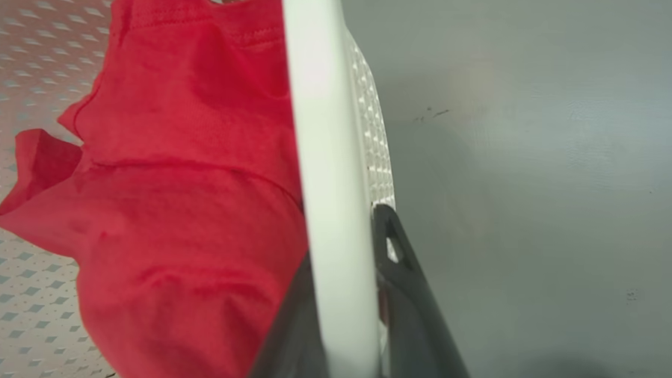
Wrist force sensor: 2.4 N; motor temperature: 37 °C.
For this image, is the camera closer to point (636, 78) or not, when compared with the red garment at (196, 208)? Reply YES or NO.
NO
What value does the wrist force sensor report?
2.4 N.
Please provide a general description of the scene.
A piece of red fabric lies inside a white perforated container, whose pale rim runs down the middle of the view. Dark gripper fingers are visible at the lower edge, near the rim. To the right is a plain grey surface with a few small dark marks.
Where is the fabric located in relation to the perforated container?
The fabric is inside the perforated container.
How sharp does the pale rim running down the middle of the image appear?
Somewhat blurred.
